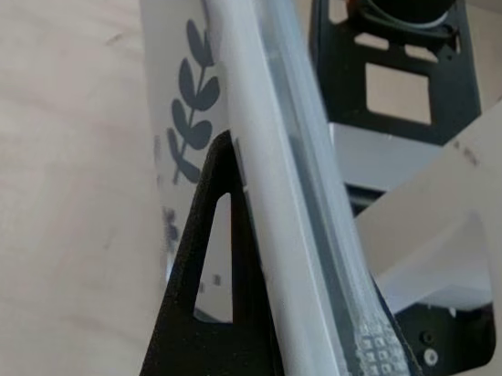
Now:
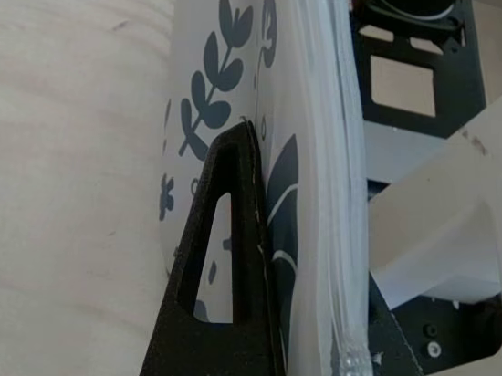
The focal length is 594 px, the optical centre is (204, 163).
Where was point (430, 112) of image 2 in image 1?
[425, 119]
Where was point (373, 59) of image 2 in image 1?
[368, 67]
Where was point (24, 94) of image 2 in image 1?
[20, 107]
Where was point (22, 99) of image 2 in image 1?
[18, 113]
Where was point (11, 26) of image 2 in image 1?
[7, 39]
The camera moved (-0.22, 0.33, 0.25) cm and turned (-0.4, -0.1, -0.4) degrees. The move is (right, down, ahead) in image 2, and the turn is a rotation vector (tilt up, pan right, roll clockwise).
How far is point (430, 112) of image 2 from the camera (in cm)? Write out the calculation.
In image 1: (425, 119)
Lens distortion: small
Corrected for the turn = (425, 119) rotated by (0.4, 0.1, 0.4) degrees = (427, 116)
Disparity in y = 116 - 112 = 4 px, too small to triangulate
Depth ≈ 50.1 cm
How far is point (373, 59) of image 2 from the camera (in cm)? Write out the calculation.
In image 1: (368, 67)
Lens distortion: small
Corrected for the turn = (368, 67) rotated by (0.4, 0.1, 0.4) degrees = (370, 64)
Disparity in y = 64 - 59 = 5 px, too small to triangulate
Depth ≈ 52.1 cm
